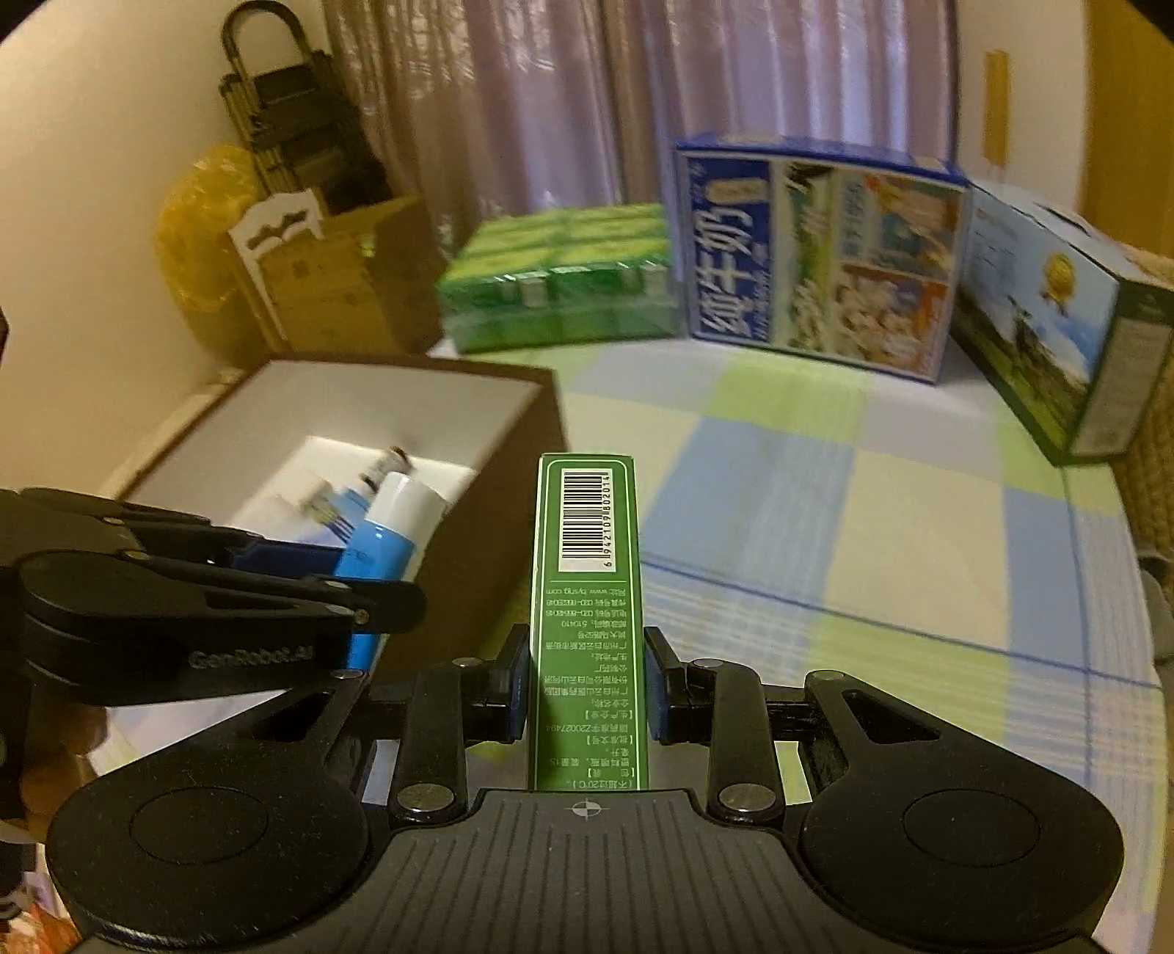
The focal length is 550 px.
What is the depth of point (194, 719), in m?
0.324
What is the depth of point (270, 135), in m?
1.214
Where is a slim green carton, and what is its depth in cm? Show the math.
Pixel: (585, 587)
Edges: (530, 623), (643, 621)
Apparent span = √((643 - 530)² + (623 - 621)²) = 113 px
Physical span ≈ 2.7 cm
Distance from the camera = focal length · physical span / apparent span = 550 · 2.7 / 113 = 13.1 cm
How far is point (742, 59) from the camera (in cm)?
97.9
